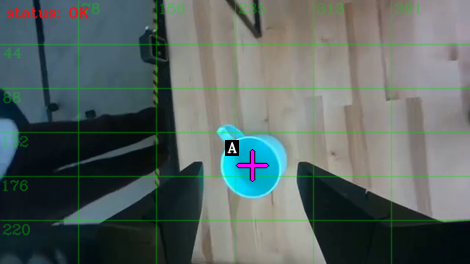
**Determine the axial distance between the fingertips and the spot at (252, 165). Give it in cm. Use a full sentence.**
Along the tool axis, the spot at (252, 165) sits beyond the tool tip by 27.0cm.

